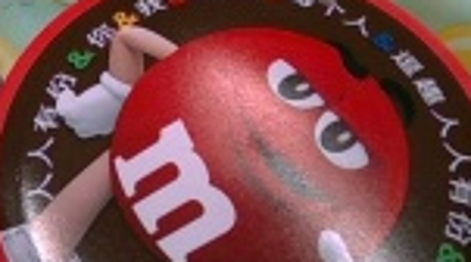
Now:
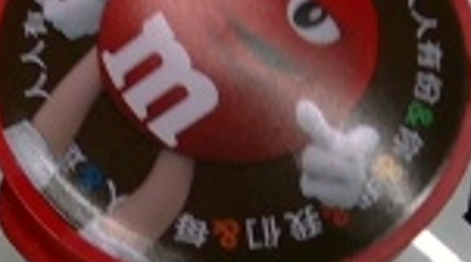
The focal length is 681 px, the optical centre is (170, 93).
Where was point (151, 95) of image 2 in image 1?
moved
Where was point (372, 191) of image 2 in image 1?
moved
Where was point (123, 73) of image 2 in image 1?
moved
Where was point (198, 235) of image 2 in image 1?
moved
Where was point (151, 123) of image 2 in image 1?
moved
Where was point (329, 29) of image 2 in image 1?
moved
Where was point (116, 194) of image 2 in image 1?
moved
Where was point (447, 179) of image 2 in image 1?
on the gripper
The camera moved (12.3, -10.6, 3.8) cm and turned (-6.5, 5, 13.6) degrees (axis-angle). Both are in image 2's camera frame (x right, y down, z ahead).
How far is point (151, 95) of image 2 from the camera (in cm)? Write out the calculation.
In image 1: it moved, so can't triangulate
Depth by eye: about 8.2 cm
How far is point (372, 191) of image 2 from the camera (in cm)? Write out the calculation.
In image 1: it moved, so can't triangulate
Depth by eye: about 7.7 cm
